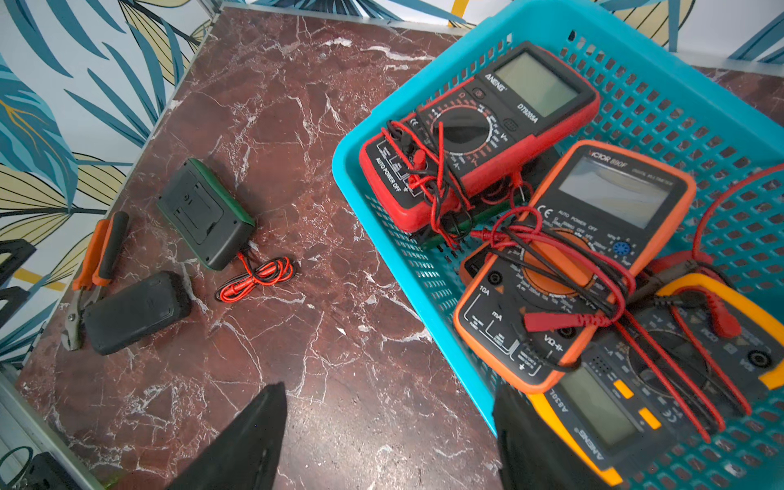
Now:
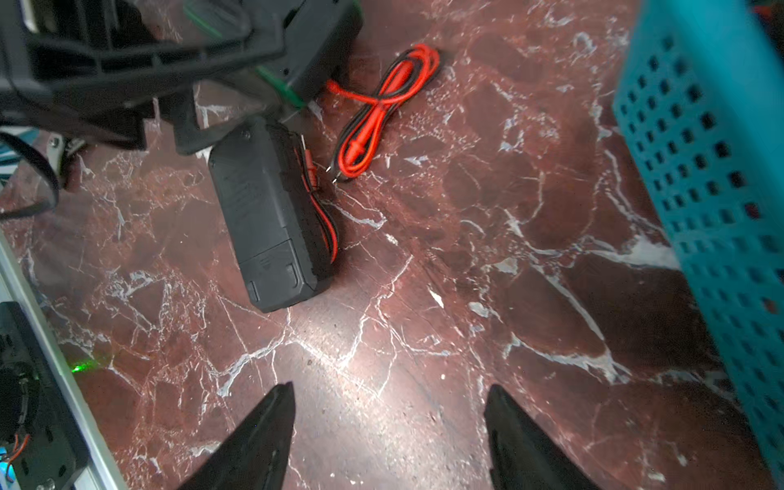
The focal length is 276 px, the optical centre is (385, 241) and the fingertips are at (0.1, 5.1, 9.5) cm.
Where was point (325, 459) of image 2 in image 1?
[300, 457]
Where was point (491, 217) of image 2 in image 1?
[358, 277]
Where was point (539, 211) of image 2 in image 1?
[379, 266]
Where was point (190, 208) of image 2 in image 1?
[182, 330]
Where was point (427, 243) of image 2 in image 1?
[330, 301]
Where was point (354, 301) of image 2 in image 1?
[297, 350]
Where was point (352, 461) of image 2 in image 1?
[316, 450]
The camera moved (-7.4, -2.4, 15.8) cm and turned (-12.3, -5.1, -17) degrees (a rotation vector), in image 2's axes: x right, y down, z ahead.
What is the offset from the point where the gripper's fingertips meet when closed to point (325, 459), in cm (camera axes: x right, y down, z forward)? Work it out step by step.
In image 1: (300, 457)
Lens distortion: small
Corrected for the turn = (300, 457) rotated by (12.3, 5.1, 17) degrees = (292, 346)
Shift in y = 346 - 459 = -113 px
Pixels from centre = 346 - 241 = 105 px
Depth = (focal length · move down - pixels from centre · move ahead) / shift = (276 · (-2.4) - 105 · 15.8) / (-113) = (-662.4 - 1659) / (-113) = -2321.4 / (-113) = 20.5 cm
Right of the camera ≈ -4.5 cm
Down from the camera ≈ 15.1 cm
From the fingertips = (right, down, depth) - fingertips = (-4.5, 15.1, 20.5) - (0.1, 5.1, 9.5) = (-4.6, 10.0, 11.0) cm
Between the fingers? no
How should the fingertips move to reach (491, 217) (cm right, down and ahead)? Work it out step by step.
In image 1: (358, 277)
Lens distortion: small
Corrected for the turn = (358, 277) rotated by (12.3, 5.1, 17) degrees = (382, 213)
Shift in x = 382 - 491 = -109 px
Pixels from centre = 382 - 385 = -3 px
Depth = (focal length · move right - pixels from centre · move ahead) / shift = (276 · (-7.4) - (-3) · 15.8) / (-109) = (-2042.4 - (-47.4)) / (-109) = -1995 / (-109) = 18.3 cm
Right of the camera = (x - centre x) · depth / focal length = (491 - 385) · 18.3 / 276 = 7.0 cm
Down from the camera = (y - centre y) · depth / focal length = (217 - 241) · 18.3 / 276 = -1.6 cm
From the fingertips = (right, down, depth) - fingertips = (7.0, -1.6, 18.3) - (0.1, 5.1, 9.5) = (6.9, -6.7, 8.8) cm
Between the fingers? no
